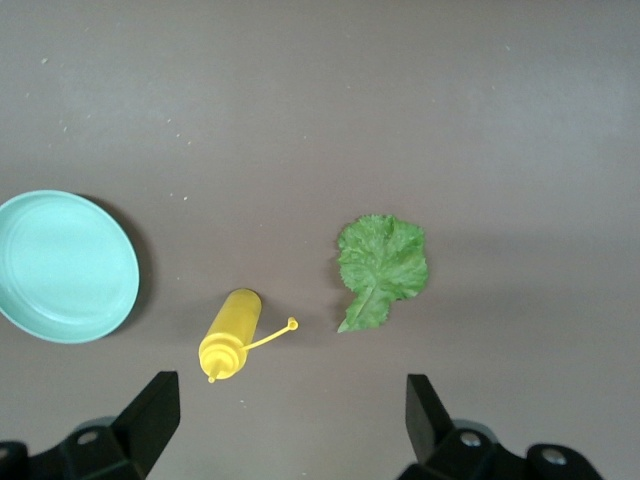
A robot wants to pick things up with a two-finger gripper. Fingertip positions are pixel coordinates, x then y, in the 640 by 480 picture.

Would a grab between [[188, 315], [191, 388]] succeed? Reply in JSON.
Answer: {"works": false, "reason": "misses"}

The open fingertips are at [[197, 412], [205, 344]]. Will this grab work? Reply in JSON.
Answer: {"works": false, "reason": "finger_hits_object"}

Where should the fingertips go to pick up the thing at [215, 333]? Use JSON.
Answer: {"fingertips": [[196, 326], [251, 379]]}

